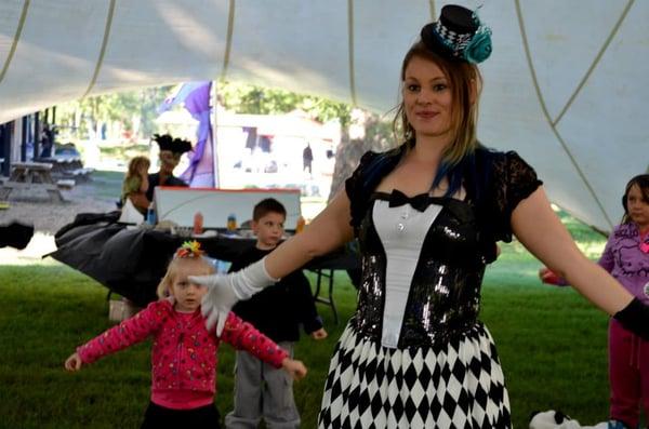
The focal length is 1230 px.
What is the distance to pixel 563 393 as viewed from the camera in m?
6.78

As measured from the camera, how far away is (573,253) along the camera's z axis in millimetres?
2730

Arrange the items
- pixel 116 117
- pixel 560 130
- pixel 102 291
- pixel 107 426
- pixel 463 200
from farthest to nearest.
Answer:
pixel 116 117
pixel 102 291
pixel 560 130
pixel 107 426
pixel 463 200

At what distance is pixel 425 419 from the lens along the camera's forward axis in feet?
9.03

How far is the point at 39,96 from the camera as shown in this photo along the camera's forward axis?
756 centimetres

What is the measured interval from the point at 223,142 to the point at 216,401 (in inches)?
834

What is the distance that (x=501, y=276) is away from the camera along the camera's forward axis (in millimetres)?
14727

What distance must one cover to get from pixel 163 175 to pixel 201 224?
3.34ft

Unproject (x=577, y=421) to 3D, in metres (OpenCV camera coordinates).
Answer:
(1.20, 0.98, 5.83)

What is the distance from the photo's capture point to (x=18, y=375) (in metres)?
6.76

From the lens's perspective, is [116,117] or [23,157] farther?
[116,117]

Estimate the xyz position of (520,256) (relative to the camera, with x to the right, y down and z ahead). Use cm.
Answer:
(282, 61, 1766)

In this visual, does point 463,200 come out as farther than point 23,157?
No

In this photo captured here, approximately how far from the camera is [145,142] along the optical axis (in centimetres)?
3697

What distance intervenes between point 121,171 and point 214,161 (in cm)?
1786

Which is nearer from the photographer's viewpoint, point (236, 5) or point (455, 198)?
point (455, 198)

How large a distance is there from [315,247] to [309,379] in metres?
3.83

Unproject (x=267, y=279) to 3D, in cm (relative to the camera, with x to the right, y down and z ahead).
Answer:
(-14, 17, 314)

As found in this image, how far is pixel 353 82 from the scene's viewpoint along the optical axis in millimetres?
7941

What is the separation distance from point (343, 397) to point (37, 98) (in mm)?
5188

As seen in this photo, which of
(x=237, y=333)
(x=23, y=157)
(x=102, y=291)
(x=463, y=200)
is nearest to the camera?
(x=463, y=200)

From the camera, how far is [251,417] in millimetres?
5332

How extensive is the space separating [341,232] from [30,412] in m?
3.19
